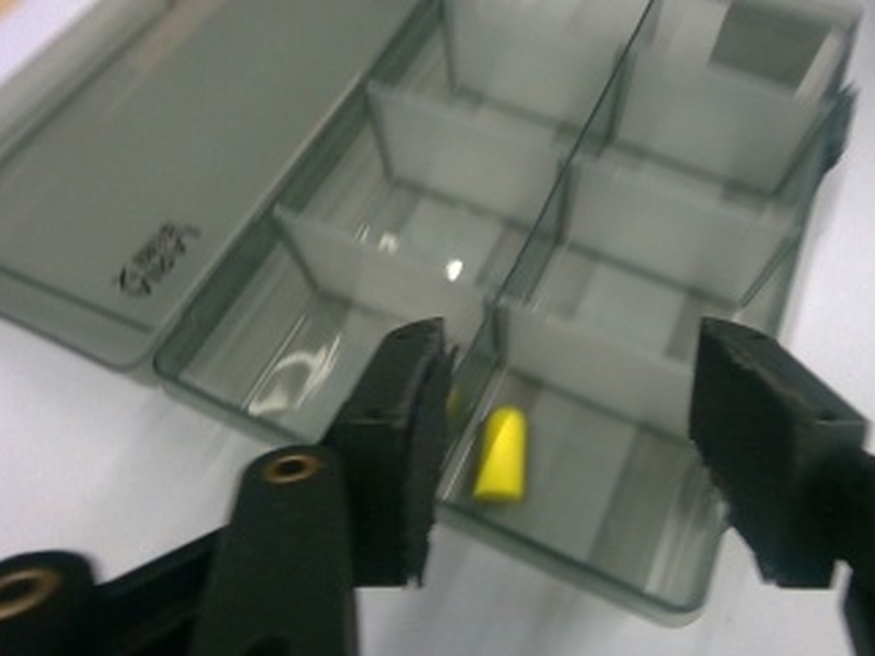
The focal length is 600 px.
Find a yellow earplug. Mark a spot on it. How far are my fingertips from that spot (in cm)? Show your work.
Where the fingertips would meet: at (570, 367), depth ≈ 11.4 cm
Yellow earplug: at (504, 430), depth ≈ 15.8 cm
Forward = object depth − fingertip depth = 15.8 − 11.4 = 4.4 cm
Right of the fingertips ≈ -1.4 cm
Down from the fingertips ≈ 2.0 cm
Total distance = √(forward² + right² + down²) = √(4.4² + (-1.4)² + 2.0²) = 5.0 cm
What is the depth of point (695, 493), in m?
0.164
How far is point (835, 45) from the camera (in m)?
0.197
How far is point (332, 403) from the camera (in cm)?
17.3
